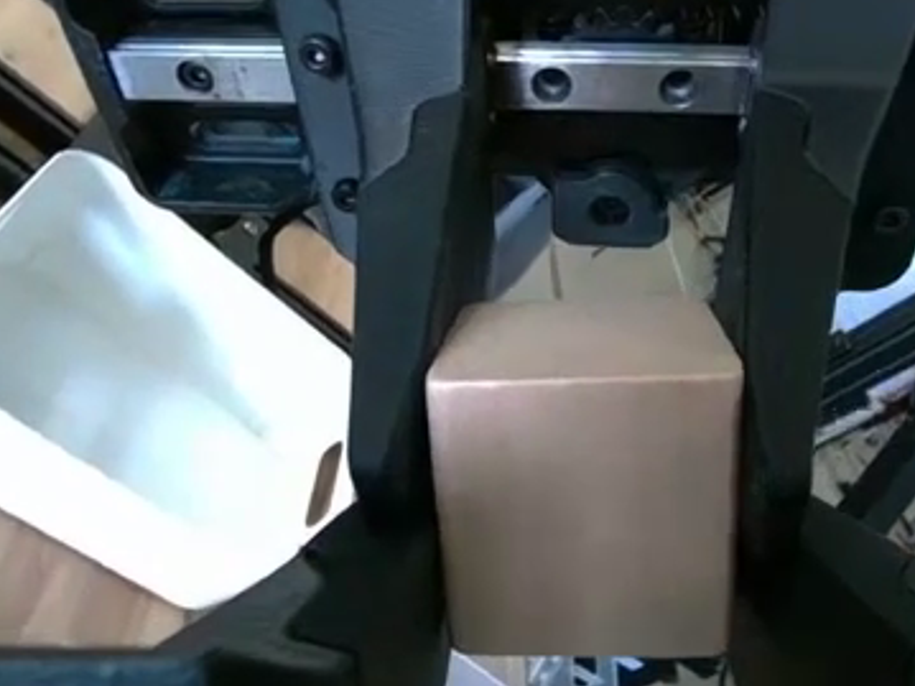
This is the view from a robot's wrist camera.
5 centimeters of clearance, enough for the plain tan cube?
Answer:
yep
